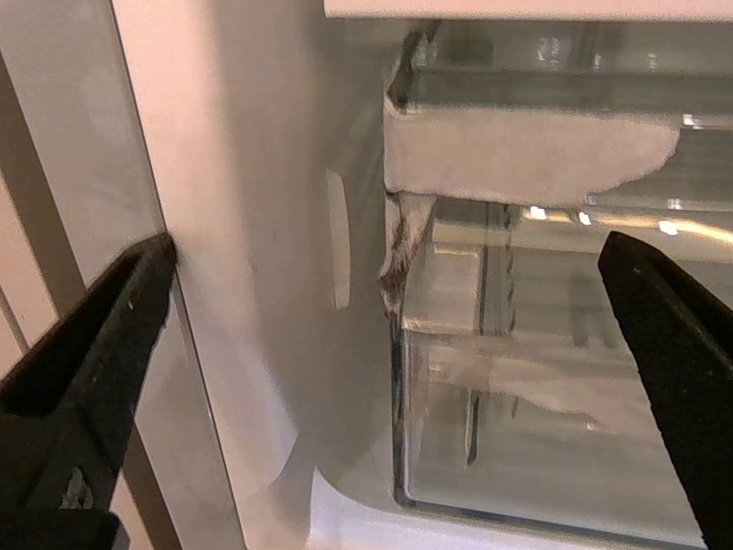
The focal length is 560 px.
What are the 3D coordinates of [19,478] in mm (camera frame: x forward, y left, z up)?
(64, 41, -24)

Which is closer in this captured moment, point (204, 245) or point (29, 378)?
point (29, 378)

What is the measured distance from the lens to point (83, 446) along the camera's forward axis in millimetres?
76

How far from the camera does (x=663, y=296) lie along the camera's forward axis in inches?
4.08

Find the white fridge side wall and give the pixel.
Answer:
[238,212]

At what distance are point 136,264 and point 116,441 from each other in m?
0.034

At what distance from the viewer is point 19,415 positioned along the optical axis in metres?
0.073

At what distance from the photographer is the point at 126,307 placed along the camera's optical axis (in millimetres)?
96

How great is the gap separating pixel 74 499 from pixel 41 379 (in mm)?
19

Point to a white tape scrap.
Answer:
(523, 158)

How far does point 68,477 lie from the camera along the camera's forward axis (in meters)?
0.073

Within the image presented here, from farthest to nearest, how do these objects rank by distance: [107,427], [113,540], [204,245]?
1. [204,245]
2. [107,427]
3. [113,540]

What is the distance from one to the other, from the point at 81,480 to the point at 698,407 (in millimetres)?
96

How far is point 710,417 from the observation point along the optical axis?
9.0 cm

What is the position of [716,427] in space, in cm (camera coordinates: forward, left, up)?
(8.8, -5.4, -2.4)

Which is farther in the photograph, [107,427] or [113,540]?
[107,427]

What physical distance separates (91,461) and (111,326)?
22mm

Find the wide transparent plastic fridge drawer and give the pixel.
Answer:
(565,403)

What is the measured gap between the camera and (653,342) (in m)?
0.106

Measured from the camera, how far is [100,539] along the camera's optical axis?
0.191 feet
